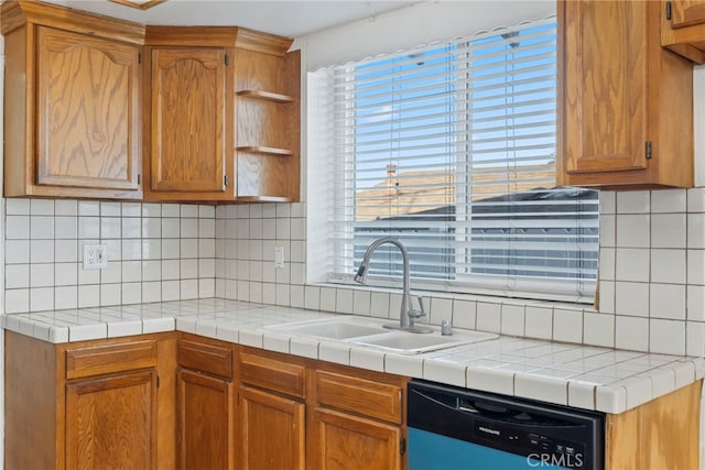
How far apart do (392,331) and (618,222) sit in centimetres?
90

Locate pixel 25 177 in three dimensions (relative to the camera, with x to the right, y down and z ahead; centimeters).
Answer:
(-130, -23, 276)

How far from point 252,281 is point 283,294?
24cm

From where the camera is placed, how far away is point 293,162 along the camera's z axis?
10.7 feet

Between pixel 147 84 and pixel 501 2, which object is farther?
pixel 147 84

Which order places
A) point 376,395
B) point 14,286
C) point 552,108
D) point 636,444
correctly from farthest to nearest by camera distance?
point 14,286 > point 552,108 > point 376,395 > point 636,444

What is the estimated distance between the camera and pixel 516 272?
2.62m

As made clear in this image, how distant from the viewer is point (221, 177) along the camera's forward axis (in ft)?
10.1

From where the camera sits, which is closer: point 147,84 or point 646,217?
point 646,217

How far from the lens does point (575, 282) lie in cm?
241

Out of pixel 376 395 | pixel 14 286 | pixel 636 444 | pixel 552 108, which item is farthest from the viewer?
pixel 14 286

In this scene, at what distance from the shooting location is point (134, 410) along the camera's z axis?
9.25 ft

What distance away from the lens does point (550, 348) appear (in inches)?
86.5

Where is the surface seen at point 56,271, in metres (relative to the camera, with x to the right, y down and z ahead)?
(-1.32, 0.16, 3.11)

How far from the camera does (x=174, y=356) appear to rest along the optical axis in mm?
2920

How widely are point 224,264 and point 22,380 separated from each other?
1.15 metres

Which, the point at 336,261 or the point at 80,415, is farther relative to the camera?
the point at 336,261

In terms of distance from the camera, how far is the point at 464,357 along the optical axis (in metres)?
2.02

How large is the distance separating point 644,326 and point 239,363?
142 cm

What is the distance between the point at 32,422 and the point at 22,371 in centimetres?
21

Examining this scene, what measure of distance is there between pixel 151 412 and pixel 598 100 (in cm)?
210

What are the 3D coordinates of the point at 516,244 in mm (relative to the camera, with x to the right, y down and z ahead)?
(607, 37, 2578)

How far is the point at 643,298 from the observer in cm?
213
